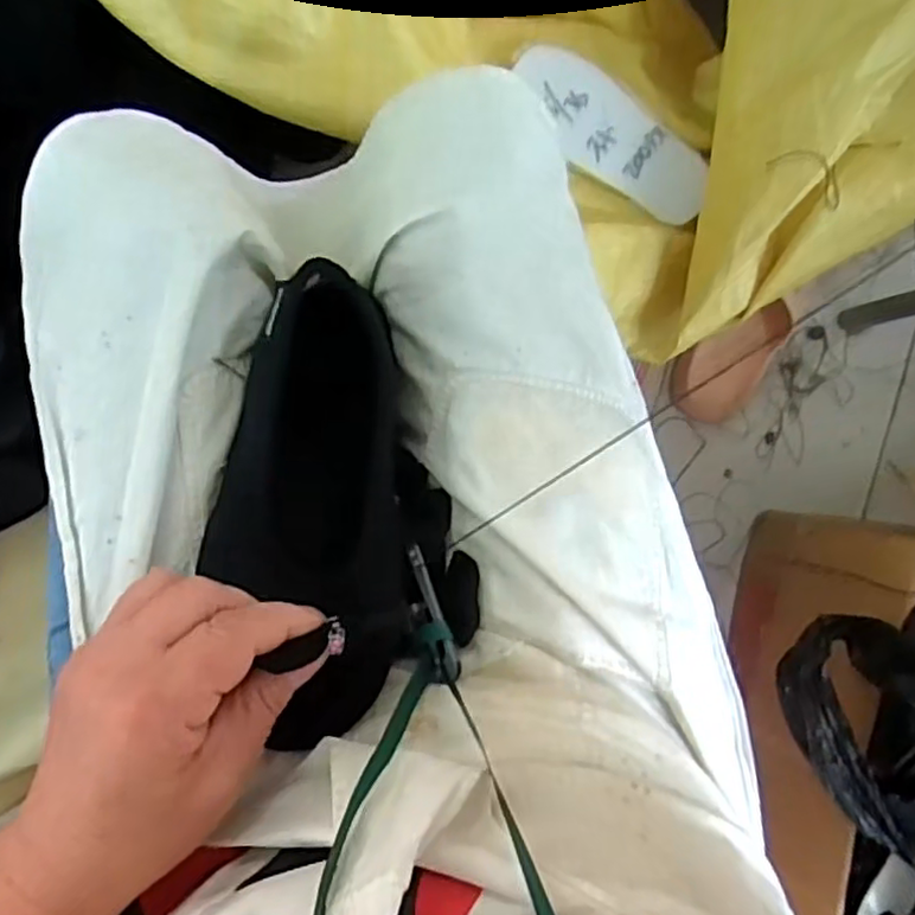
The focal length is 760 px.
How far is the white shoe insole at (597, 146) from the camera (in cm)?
65.7
